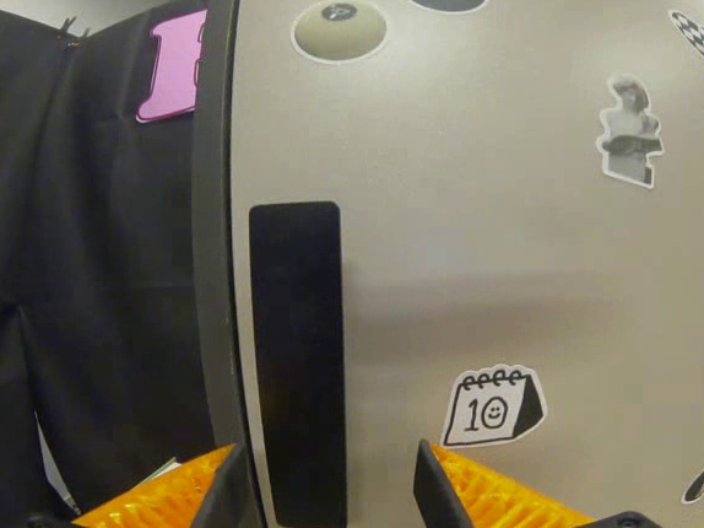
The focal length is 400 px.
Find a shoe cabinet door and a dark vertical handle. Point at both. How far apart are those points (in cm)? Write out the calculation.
Shoe cabinet door: at (526, 240), depth ≈ 15.0 cm
Dark vertical handle: at (297, 362), depth ≈ 16.1 cm
Offset in the image plane ≈ 10.9 cm
Depth offset = 16.1 - 15.0 = 1.1 cm
Total distance = √(offset in the image plane² + depth offset²) = √(10.9² + 1.1²) = 11.0 cm
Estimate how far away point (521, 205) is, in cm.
14.8
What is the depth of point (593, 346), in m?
0.150
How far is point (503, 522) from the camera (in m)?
0.083
